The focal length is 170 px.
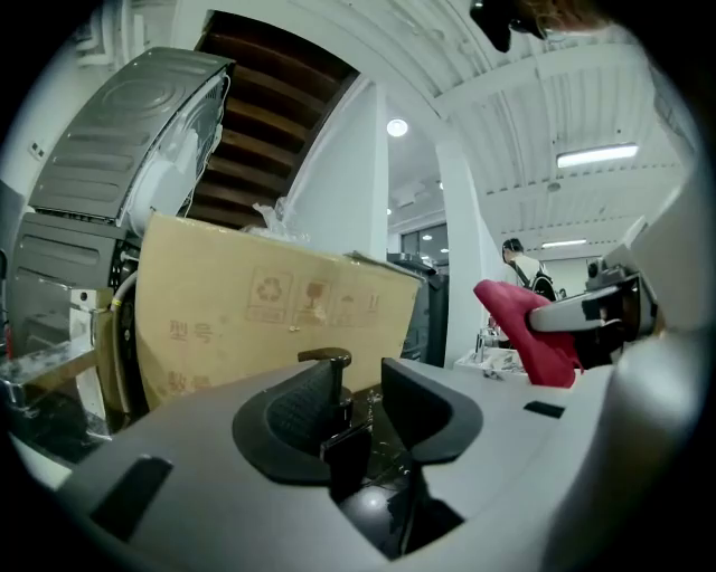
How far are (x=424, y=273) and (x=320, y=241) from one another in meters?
0.715

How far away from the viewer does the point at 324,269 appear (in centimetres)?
24.5

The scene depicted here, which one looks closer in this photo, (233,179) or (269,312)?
(269,312)

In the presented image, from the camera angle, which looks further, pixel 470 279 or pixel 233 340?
pixel 470 279

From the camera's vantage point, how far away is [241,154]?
113.9 centimetres

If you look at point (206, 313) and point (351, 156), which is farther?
point (351, 156)

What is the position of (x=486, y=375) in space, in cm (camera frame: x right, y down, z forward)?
(51.0, 37.8, 50.5)

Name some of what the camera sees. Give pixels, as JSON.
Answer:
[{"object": "black soap dispenser", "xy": [324, 354]}]

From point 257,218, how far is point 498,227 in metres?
4.671

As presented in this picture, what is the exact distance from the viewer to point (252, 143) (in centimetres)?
110.0

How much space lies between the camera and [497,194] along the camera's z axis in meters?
2.135

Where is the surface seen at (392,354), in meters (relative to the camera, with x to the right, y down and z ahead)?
(0.089, 0.183, 0.382)

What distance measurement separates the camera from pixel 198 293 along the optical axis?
155 millimetres

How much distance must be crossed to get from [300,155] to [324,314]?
68.36 inches

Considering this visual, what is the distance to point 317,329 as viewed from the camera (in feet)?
0.803

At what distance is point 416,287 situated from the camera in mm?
407

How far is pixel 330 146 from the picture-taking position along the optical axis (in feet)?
3.981

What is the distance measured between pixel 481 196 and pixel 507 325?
3268mm
